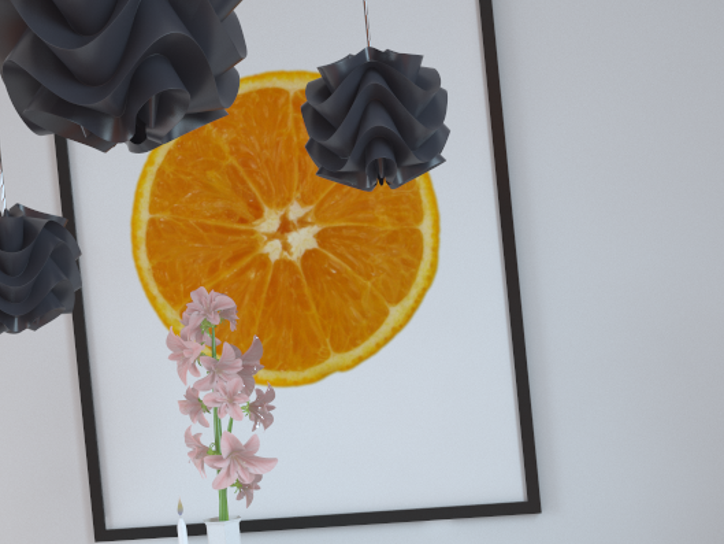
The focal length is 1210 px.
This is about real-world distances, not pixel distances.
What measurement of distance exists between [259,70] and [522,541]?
3.04 feet

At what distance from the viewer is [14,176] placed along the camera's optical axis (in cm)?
222

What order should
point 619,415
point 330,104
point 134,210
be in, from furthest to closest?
1. point 134,210
2. point 619,415
3. point 330,104

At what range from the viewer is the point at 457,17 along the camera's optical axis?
2.08 metres

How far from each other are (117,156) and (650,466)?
107 cm

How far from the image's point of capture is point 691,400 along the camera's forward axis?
6.54ft

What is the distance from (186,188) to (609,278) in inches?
29.4

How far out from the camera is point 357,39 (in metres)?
2.11

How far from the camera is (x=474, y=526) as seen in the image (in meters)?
2.05

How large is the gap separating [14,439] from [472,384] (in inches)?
33.6

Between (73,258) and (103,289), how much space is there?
2.30ft

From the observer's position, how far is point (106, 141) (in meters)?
1.47

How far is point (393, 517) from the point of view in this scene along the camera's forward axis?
2.06m

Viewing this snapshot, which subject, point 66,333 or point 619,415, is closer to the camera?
point 619,415

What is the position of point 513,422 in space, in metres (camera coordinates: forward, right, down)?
(2.03, 0.25, 0.25)

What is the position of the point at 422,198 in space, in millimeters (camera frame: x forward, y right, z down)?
(2076, 101, -124)

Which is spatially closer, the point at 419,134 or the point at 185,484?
the point at 419,134

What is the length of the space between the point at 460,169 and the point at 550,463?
517mm

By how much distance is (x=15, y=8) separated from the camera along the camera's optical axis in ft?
4.67

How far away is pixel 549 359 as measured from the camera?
2.04 m

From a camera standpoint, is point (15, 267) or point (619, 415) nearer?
point (15, 267)

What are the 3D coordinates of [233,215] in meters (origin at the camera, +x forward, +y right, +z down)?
(2.13, -0.23, -0.10)

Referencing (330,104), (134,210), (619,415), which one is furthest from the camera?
(134,210)
